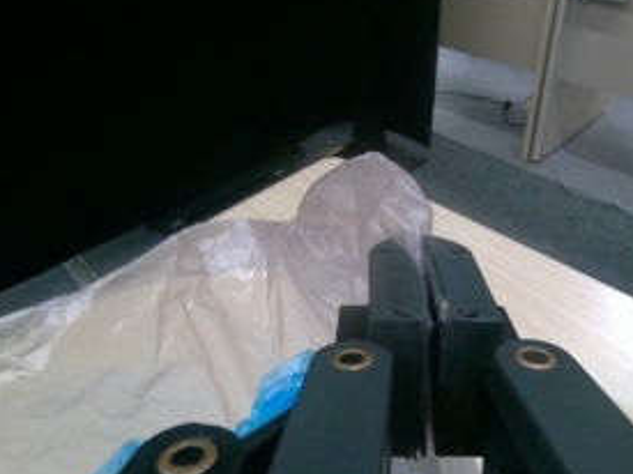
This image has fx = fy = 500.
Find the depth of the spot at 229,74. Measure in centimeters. 126.4 cm
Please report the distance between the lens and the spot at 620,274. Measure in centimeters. 132.5 cm
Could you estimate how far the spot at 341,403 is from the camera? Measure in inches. 2.4 in
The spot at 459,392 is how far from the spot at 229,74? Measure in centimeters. 128.1 cm
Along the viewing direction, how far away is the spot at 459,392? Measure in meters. 0.078 m
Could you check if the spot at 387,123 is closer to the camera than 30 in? nope
